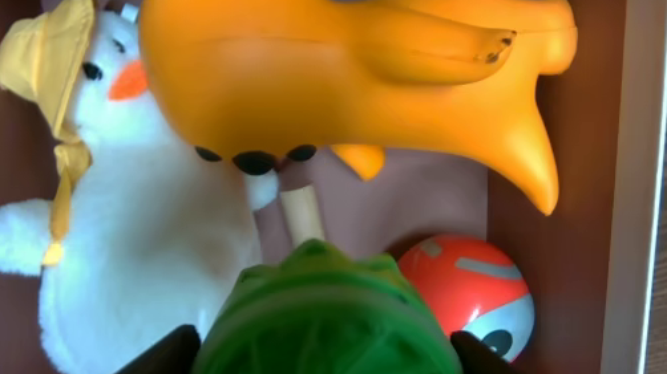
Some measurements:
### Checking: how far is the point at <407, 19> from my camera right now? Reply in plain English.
The point at <407, 19> has a depth from the camera of 11.5 cm.

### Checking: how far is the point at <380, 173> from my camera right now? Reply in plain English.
The point at <380, 173> has a depth from the camera of 19.9 cm.

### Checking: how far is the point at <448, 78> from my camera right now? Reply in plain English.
The point at <448, 78> has a depth from the camera of 11.2 cm.

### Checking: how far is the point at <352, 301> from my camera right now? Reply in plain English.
The point at <352, 301> has a depth from the camera of 7.3 cm.

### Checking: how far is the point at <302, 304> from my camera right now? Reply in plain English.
The point at <302, 304> has a depth from the camera of 7.3 cm.

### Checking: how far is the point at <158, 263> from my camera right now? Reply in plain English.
The point at <158, 263> has a depth from the camera of 12.4 cm.

